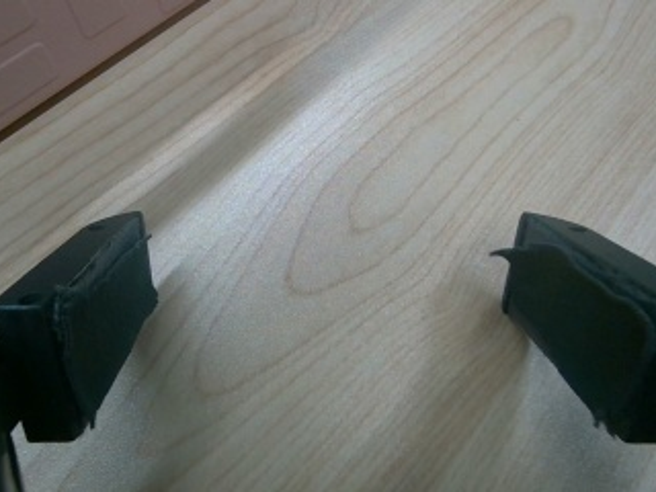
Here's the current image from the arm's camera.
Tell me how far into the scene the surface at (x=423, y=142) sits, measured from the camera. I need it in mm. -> Looks like 128 mm.
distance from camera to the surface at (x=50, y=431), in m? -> About 0.064 m.
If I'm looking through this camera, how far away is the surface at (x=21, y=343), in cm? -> Close to 5.9 cm.
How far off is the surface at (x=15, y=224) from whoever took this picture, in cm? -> I'd estimate 10.8 cm.
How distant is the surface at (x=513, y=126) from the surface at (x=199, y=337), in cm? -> 10.5 cm
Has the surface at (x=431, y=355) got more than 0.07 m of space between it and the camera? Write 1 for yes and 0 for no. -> 1
